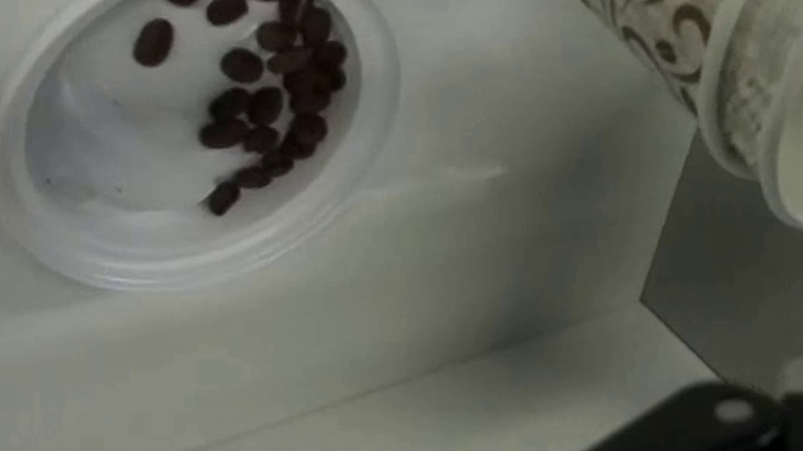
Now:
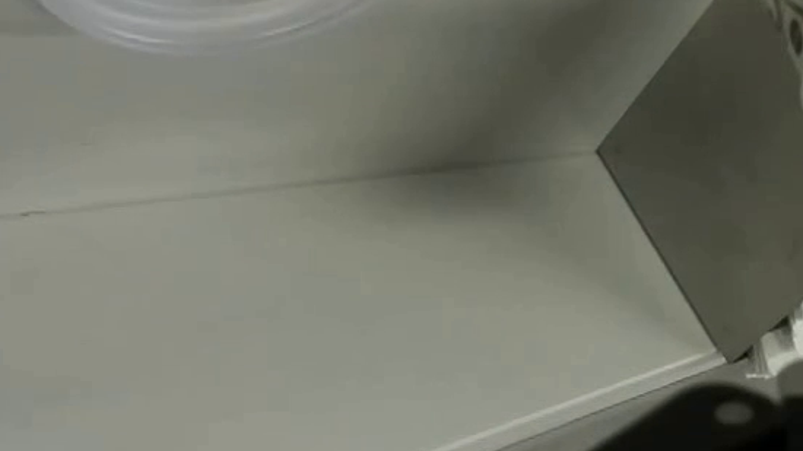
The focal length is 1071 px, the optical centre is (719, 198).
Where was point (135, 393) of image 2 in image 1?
out of view
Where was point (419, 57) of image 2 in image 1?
[429, 245]
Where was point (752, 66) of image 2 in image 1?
hidden
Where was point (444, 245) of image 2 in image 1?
[506, 419]
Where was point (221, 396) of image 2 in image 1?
out of view
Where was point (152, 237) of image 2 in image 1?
out of view
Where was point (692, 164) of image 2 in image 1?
[723, 281]
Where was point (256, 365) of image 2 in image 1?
out of view
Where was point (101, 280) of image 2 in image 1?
out of view
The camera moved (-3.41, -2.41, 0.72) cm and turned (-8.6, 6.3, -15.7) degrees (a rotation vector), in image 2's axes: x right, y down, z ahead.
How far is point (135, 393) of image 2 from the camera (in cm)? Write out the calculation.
Same point in image 1: out of view, so can't triangulate
Depth by eye ≈ 29.4 cm
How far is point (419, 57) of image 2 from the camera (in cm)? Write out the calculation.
Same point in image 1: (429, 245)
Lens distortion: small
With the camera's turn undone = (429, 245) rotated by (8.6, -6.3, 15.7) degrees = (316, -17)
Parallax in x = 316 − 419 = -103 px
Pixels from centre = 316 − 719 = -403 px
Depth = (focal length × move right − pixels from centre × move ahead) / parallax = (1071 × (-3.41) − (-403) × 0.72) / (-103) = (-3652.11 − (-290.16)) / (-103) = -3361.95 / (-103) = 32.6 cm
